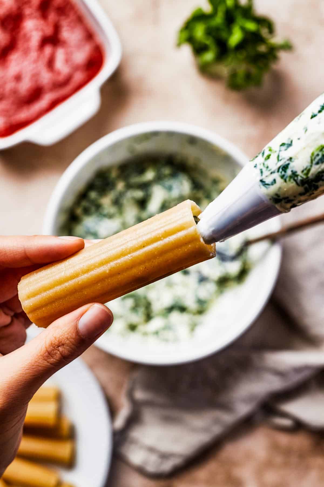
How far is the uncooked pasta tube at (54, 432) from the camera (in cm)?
53.1
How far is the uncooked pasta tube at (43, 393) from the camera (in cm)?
52.1
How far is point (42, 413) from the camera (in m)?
0.51
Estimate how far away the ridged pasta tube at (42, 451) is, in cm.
52.5
